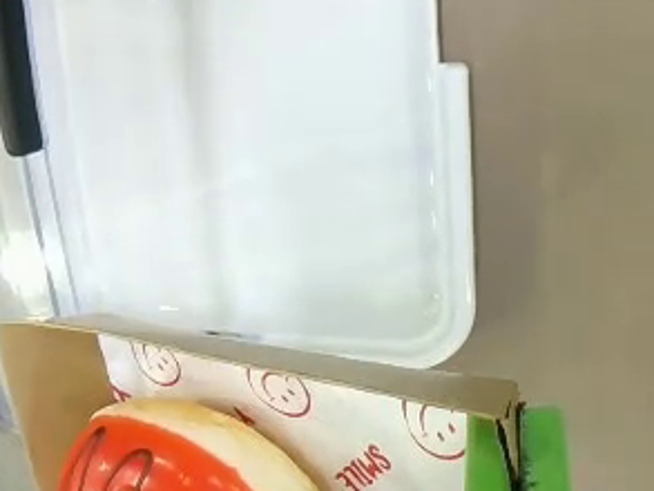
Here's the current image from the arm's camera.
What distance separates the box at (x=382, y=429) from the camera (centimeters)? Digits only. 15.5
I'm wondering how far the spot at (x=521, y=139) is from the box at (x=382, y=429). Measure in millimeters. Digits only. 302
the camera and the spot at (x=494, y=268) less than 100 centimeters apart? yes
